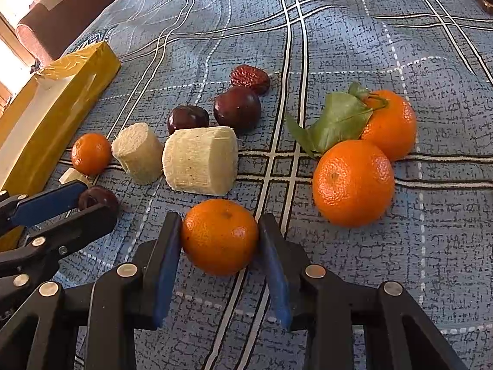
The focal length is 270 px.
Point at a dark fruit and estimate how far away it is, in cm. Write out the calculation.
Position in the image: (236, 107)
Edge pixels: (213, 108), (260, 108)
Apparent size = 260 − 213 = 47 px
True size ≈ 2.8 cm
Distance = focal length × true size / apparent size = 270 × 2.8 / 47 = 16.1 cm
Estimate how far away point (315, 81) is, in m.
0.167
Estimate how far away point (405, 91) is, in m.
0.133
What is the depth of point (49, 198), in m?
0.145
